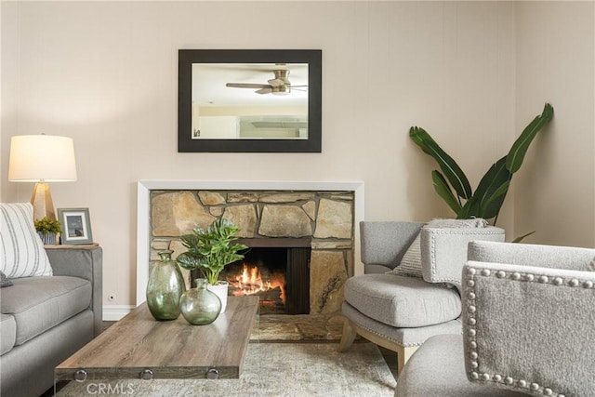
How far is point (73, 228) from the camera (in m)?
3.393
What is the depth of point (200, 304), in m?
2.018
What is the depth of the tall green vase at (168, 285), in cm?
211.9
